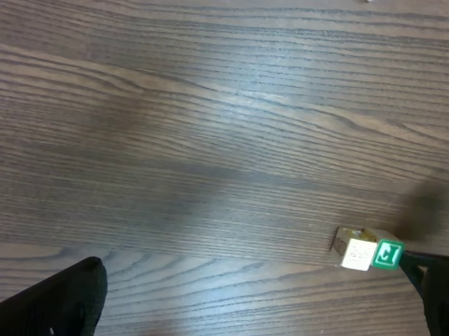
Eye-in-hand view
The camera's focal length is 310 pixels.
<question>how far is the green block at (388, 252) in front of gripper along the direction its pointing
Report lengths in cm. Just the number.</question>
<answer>16.3</answer>
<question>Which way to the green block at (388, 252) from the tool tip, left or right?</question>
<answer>right</answer>
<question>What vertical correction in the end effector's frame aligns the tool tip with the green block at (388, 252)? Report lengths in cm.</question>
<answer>13.5 down</answer>
